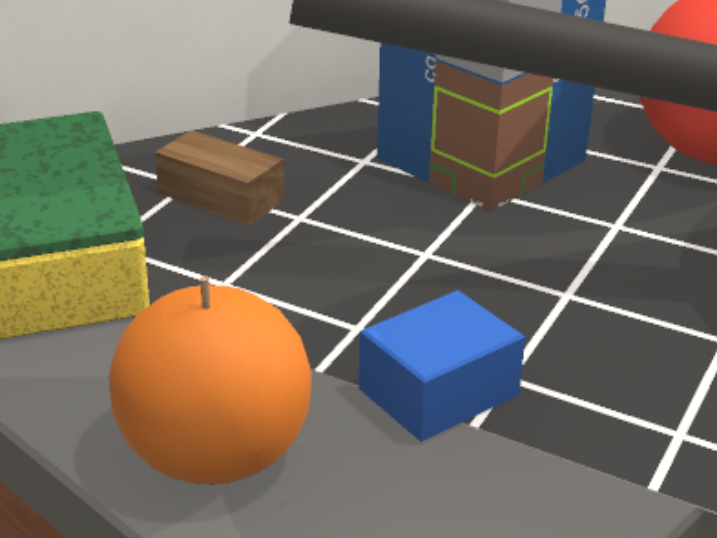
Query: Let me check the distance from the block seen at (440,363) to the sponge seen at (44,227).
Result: 14.9 centimeters.
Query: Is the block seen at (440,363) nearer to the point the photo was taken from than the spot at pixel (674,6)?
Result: Yes.
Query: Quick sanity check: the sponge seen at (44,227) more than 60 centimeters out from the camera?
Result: No.
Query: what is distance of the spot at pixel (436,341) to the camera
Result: 40.1 centimeters.
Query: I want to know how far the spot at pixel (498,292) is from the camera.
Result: 47.2 centimeters.
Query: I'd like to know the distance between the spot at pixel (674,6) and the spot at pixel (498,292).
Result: 16.4 centimeters.
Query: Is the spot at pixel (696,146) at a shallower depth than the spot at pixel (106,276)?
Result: No.
